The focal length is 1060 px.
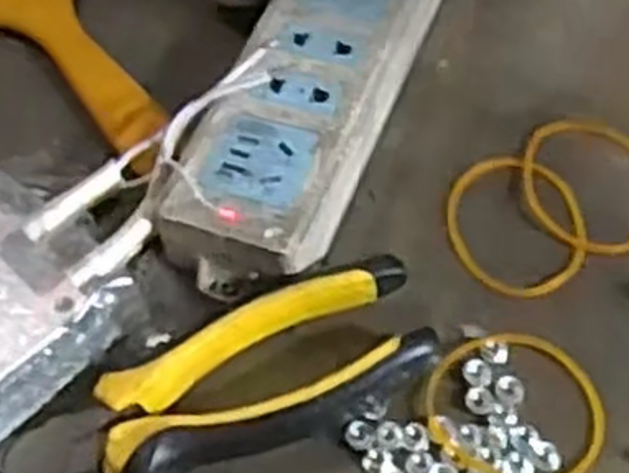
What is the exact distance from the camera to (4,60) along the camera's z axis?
17.51 inches

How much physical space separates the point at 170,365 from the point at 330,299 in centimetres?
5.4

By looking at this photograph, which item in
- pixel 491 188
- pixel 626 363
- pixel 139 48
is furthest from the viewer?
pixel 139 48

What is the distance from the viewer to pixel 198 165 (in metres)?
0.359

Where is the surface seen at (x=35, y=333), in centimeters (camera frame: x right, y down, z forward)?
(-8.7, 3.0, 33.2)

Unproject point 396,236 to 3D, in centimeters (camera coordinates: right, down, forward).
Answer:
(2.9, 0.0, 37.5)

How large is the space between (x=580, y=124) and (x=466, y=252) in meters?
0.074

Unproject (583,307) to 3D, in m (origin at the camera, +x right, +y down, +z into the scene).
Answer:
(0.091, 0.024, 0.359)

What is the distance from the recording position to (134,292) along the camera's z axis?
358 mm

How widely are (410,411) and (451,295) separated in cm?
4.5

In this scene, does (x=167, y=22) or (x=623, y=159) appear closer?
(x=623, y=159)

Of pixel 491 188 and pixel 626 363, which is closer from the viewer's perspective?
pixel 626 363

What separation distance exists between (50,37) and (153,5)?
4.7 cm

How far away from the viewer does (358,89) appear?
37.3 cm

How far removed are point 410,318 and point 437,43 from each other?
0.413 feet

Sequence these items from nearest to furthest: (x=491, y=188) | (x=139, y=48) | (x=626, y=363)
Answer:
(x=626, y=363) < (x=491, y=188) < (x=139, y=48)

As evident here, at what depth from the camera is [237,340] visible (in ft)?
1.116

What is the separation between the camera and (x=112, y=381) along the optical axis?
332mm

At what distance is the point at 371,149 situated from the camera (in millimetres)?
389

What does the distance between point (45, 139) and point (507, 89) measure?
18.2 cm

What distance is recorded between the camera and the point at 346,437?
0.333 m

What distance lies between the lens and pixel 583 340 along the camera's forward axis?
35.2 cm
